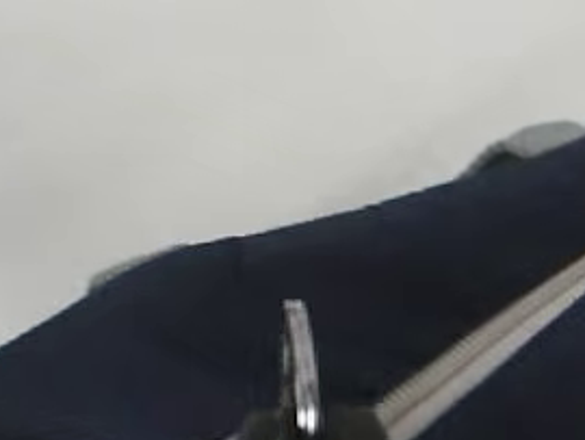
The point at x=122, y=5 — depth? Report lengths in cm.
It's about 60.7 cm away.

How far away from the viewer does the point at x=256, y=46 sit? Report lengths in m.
Maybe 0.579 m.

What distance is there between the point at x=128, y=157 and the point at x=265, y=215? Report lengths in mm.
Looks like 81 mm.

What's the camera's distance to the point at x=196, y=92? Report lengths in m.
0.563 m.

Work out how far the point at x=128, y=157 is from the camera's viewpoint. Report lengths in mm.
Roughly 542 mm.

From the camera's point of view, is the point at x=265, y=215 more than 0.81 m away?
Nope.

